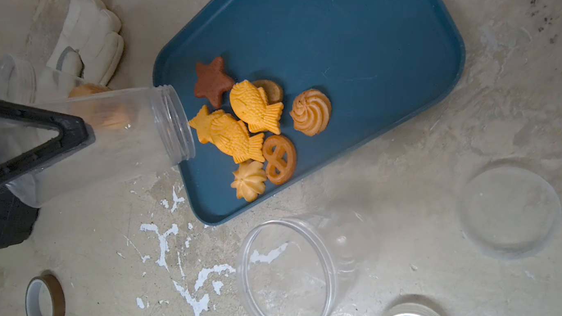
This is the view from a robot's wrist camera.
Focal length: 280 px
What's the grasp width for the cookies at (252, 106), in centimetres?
3.2 cm.

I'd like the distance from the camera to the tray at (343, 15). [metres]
0.261 m.

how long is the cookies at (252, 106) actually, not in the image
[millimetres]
61 mm.

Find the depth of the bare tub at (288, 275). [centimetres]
15.7 cm.

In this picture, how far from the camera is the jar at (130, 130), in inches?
8.4 in.

